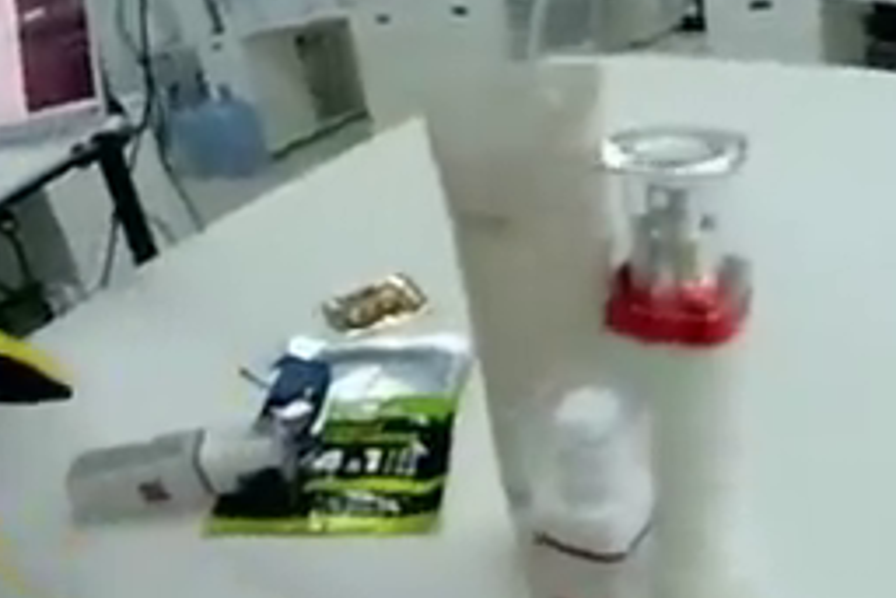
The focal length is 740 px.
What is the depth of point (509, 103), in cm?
19.2
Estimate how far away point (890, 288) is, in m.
0.390
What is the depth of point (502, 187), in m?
0.206
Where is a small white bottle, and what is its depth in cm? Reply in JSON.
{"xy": [596, 480], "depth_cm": 17.3}
